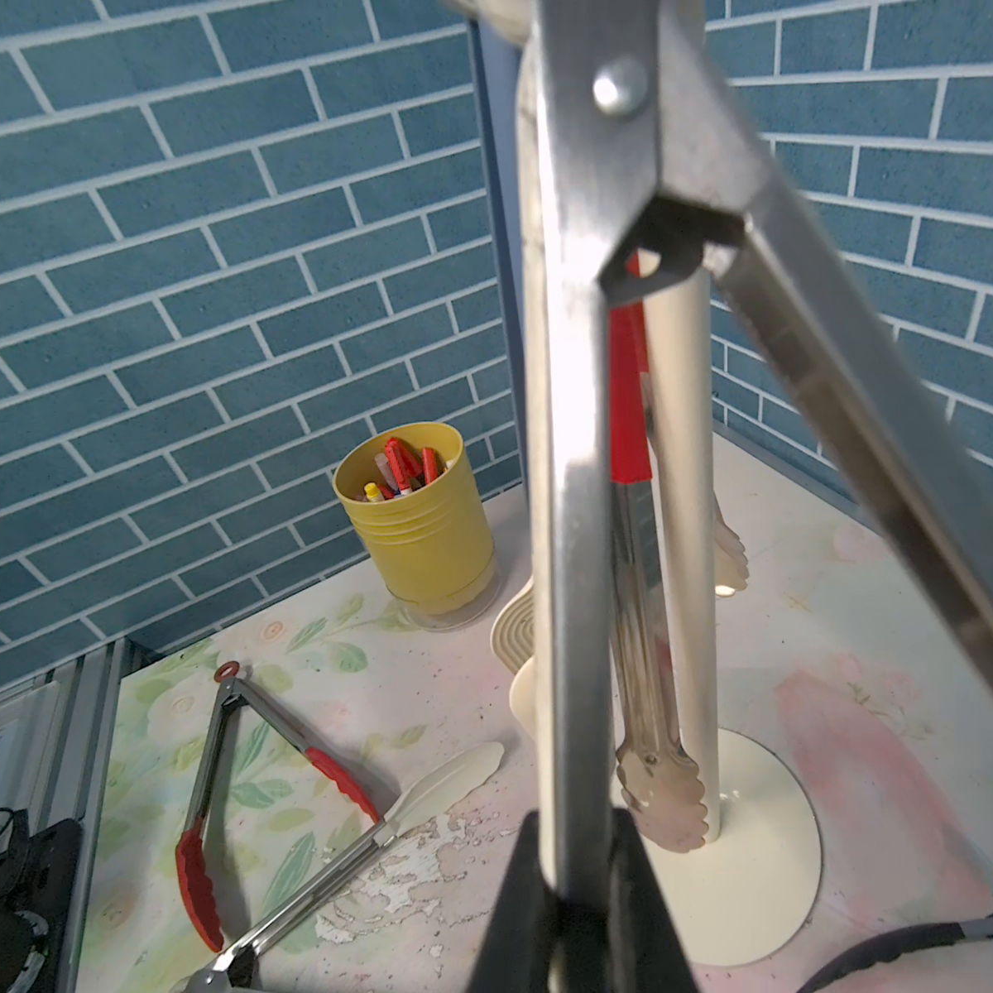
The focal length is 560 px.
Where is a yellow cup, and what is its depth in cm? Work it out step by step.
Pixel: (427, 532)
Edges: (366, 548), (482, 507)
Apparent size = sqrt((482 - 366)**2 + (548 - 507)**2) = 123 px
True size ~ 10.6 cm
Distance = focal length * true size / apparent size = 560 * 10.6 / 123 = 48.3 cm
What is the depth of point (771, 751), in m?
0.415
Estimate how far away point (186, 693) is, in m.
0.550
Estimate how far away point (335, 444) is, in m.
0.635
